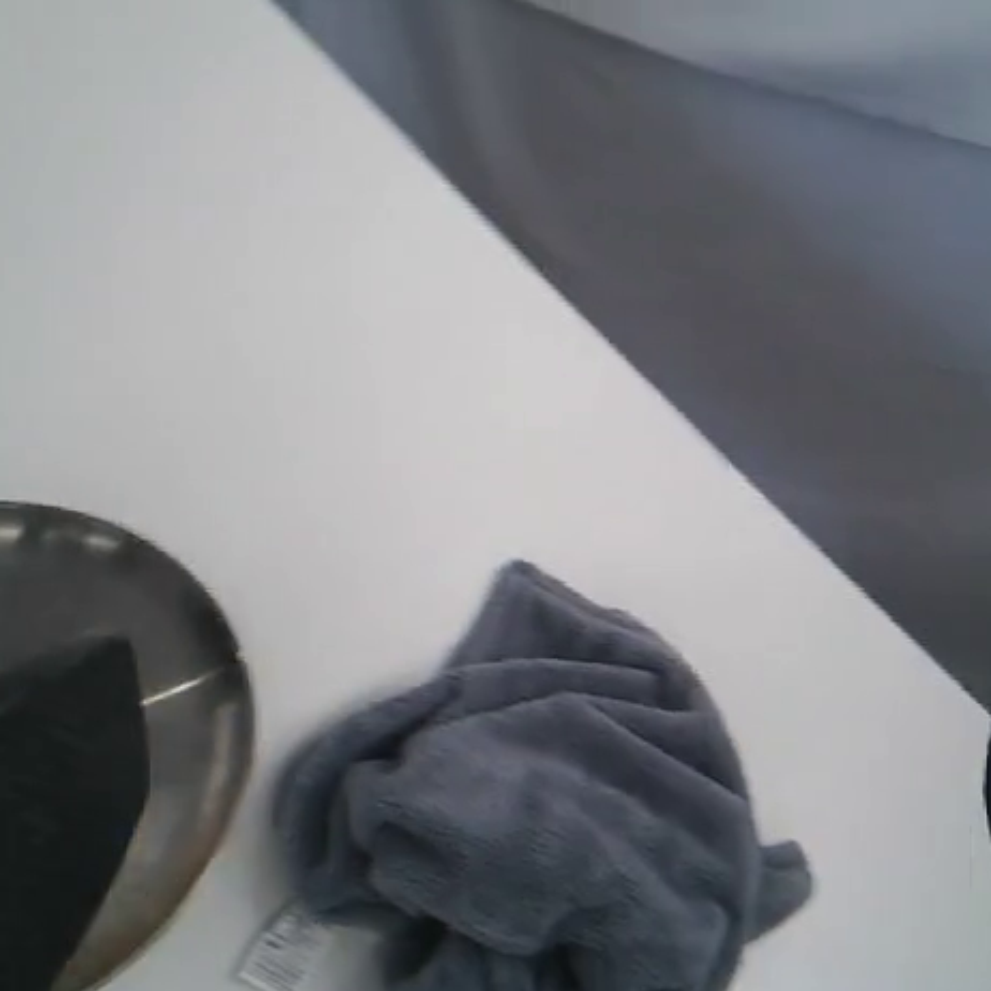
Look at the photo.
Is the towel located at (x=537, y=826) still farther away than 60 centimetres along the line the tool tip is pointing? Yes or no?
No
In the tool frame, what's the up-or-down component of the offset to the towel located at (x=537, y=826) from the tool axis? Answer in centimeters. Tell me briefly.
Around 24.4 centimetres down, I think.
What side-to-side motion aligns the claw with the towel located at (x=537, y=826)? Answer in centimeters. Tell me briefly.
That's 0.6 centimetres left.
